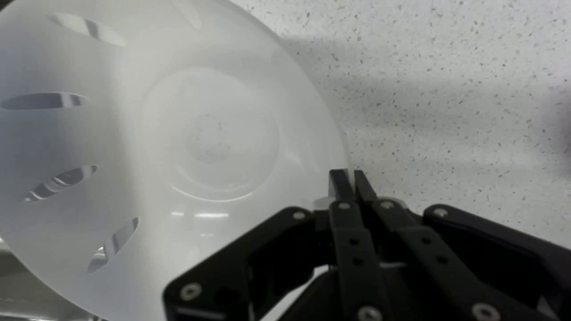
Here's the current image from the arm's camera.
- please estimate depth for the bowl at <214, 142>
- Approximately 25.2 cm
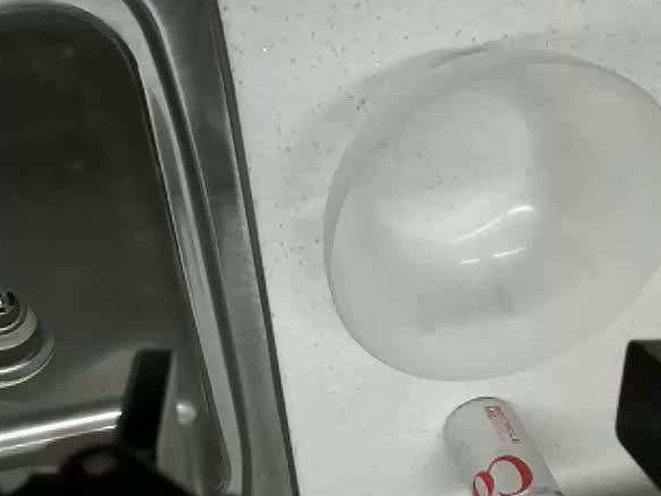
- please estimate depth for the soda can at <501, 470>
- Approximately 59.9 cm
